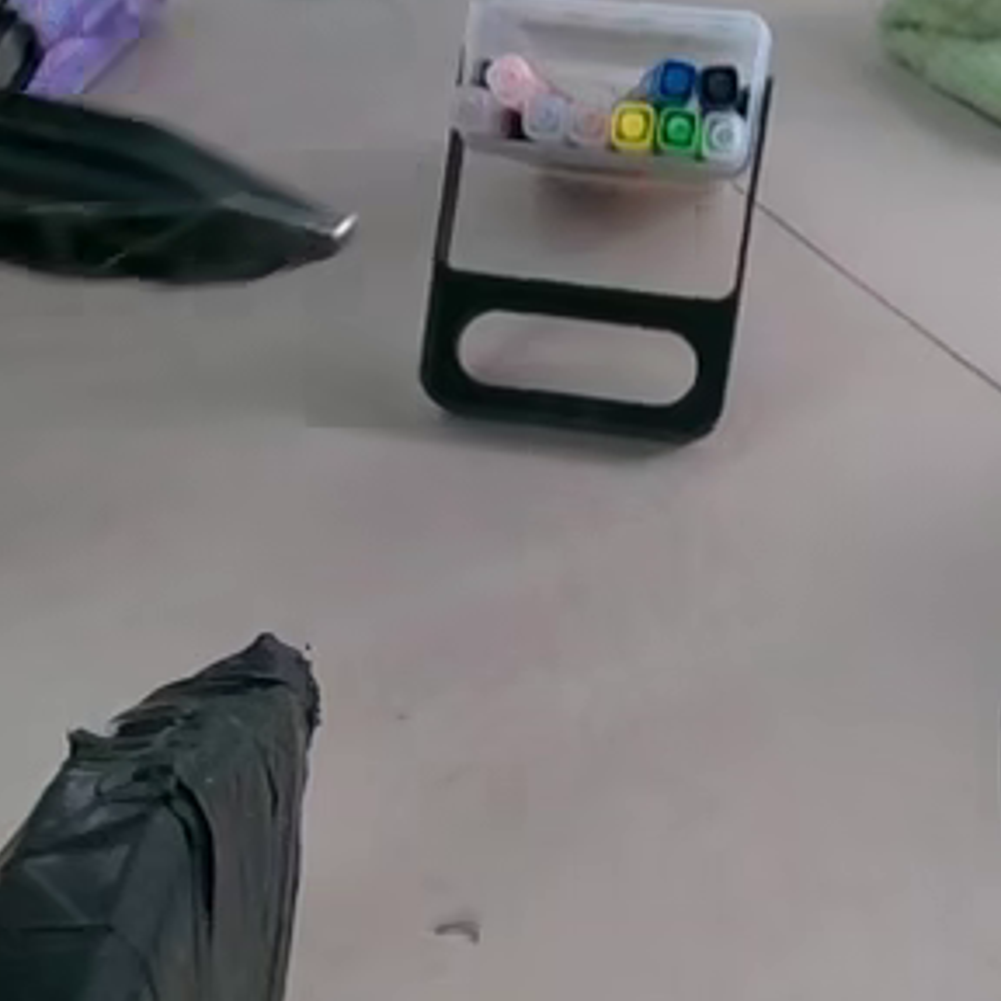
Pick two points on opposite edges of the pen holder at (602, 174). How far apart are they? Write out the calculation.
Physical size ≈ 9.2 cm
Opposite edges: (568, 426), (625, 6)
Size in the image = √((625 − 568)² + (426 − 6)²) = 424 px
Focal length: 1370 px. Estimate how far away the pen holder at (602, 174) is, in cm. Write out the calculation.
Distance = focal length × physical size ÷ size in the image = 1370 × 9.2 ÷ 424 = 29.7 cm
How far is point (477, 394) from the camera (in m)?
0.320
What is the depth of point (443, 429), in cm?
33.2
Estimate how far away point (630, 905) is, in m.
0.242
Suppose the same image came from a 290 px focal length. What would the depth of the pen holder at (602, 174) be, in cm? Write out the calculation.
Distance = focal length × physical size ÷ size in the image = 290 × 9.2 ÷ 424 = 6.3 cm
